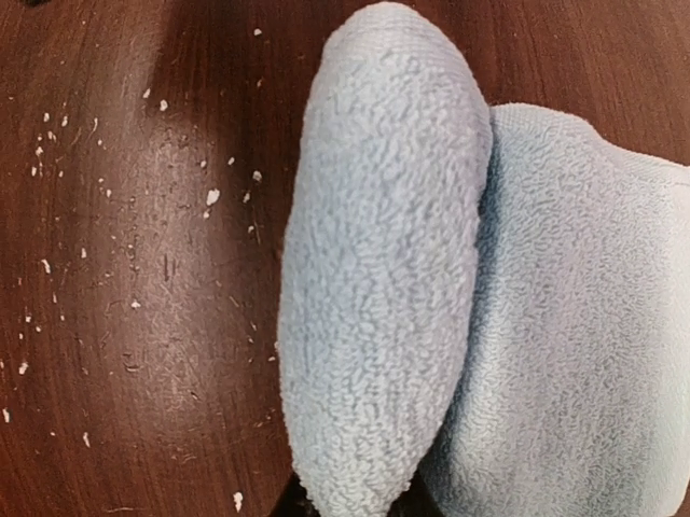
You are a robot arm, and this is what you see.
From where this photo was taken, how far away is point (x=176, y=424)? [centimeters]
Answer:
Approximately 10.5 cm.
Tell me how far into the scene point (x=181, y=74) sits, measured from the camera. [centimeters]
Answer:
Approximately 10.9 cm.
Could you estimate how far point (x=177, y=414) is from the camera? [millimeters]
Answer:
Approximately 105 mm.
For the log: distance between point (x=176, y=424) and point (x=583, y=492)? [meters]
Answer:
Approximately 0.145 m.
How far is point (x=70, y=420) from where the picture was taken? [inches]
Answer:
Approximately 4.1 in.
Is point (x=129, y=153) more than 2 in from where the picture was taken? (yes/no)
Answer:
Yes.
